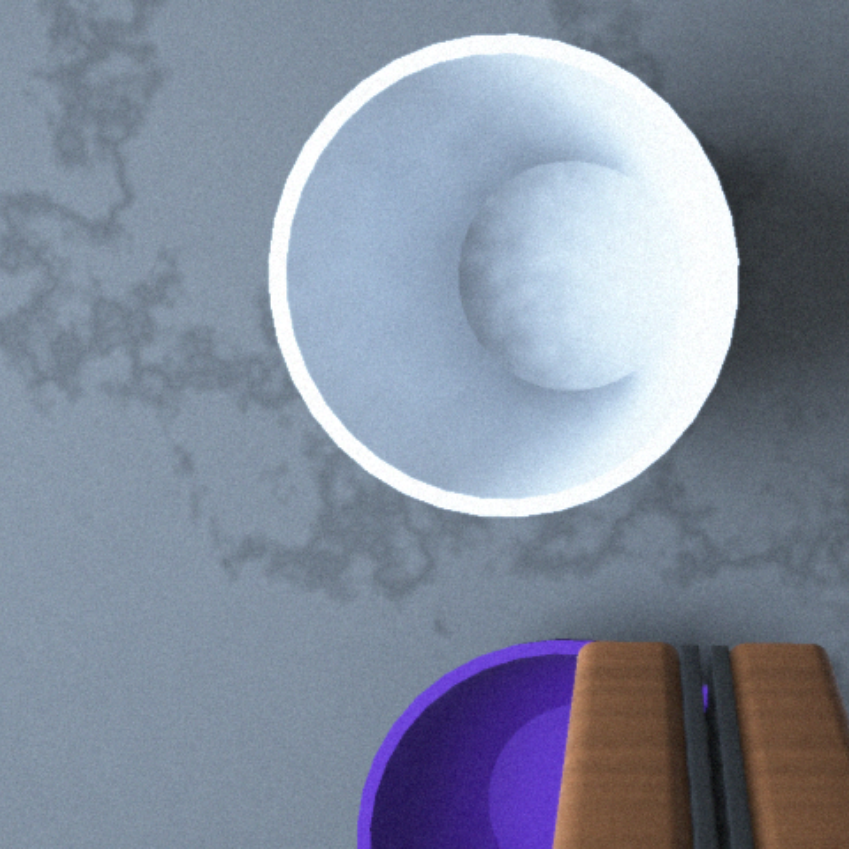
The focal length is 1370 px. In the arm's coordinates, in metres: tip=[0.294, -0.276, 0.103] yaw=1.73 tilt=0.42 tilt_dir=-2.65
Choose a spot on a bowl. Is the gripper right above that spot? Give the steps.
Bowl: at (476, 756)
Where the gripper would land: (756, 455)
Offset right in the picture ≈ -0.064 m
Offset up in the picture ≈ -0.072 m
Picture right, in the arm's axes = (cos(yaw), sin(yaw)) = (cos(1.73), sin(1.73)) = (-0.159, 0.987)
Picture up, in the arm's axes = (-sin(yaw), cos(yaw)) = (-0.987, -0.159)
Move = offset right * picture right + offset up * picture up = -0.064 * (-0.159, 0.987) + (-0.072) * (-0.987, -0.159) = (0.081, -0.052) m
Target = tip + move = (0.294, -0.276) + (0.081, -0.052) = (0.375, -0.328) m
Distance to move = sqrt(0.081^2 + (-0.052)^2) = 0.096 m
Lined up (within 0.02 m)? 0.096 >= 0.02, so no
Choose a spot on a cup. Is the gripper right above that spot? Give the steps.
Cup: at (503, 275)
Where the gripper would land: (756, 455)
Offset right in the picture ≈ -0.058 m
Offset up in the picture ≈ 0.041 m
Picture right, in the arm's axes = (cos(yaw), sin(yaw)) = (cos(1.73), sin(1.73)) = (-0.159, 0.987)
Picture up, in the arm's axes = (-sin(yaw), cos(yaw)) = (-0.987, -0.159)
Move = offset right * picture right + offset up * picture up = -0.058 * (-0.159, 0.987) + 0.041 * (-0.987, -0.159) = (-0.031, -0.064) m
Target = tip + move = (0.294, -0.276) + (-0.031, -0.064) = (0.263, -0.340) m
Distance to move = sqrt((-0.031)^2 + (-0.064)^2) = 0.071 m
Lined up (within 0.02 m)? 0.071 >= 0.02, so no
